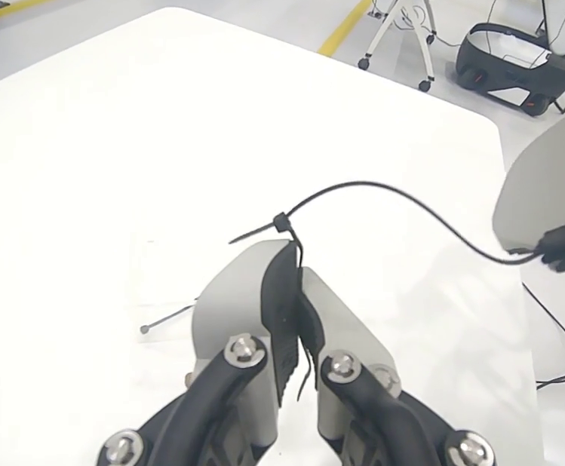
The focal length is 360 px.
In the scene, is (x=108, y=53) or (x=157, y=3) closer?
(x=108, y=53)

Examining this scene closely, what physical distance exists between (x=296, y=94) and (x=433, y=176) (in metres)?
0.218

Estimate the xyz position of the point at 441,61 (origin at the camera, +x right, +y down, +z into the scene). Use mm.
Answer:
(1094, -1184, 2531)

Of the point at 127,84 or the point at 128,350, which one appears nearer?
the point at 128,350

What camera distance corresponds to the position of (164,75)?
486 millimetres

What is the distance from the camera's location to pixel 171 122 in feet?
1.366

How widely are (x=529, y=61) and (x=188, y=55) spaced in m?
2.327

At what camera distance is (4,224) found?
0.919 feet

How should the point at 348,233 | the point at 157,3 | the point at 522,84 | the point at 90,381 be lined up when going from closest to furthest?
the point at 90,381
the point at 348,233
the point at 522,84
the point at 157,3

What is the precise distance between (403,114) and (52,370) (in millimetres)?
523

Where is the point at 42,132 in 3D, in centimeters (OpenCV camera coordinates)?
(-23.6, -9.9, 36.4)

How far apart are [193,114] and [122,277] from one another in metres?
0.240

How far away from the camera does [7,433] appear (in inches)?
7.27

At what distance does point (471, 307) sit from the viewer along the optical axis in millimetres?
306

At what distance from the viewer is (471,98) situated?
2.226 meters

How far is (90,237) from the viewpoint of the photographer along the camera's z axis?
11.30 inches

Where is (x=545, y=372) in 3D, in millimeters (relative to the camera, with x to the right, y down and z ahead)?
(793, 417, 1006)

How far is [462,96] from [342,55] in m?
0.776

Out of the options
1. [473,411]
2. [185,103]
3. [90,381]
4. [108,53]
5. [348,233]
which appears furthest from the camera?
[108,53]

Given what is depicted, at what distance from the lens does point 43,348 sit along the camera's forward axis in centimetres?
22.1

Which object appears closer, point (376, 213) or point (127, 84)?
point (376, 213)

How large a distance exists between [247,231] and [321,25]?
269.2 centimetres

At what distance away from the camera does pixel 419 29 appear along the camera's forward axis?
2174mm
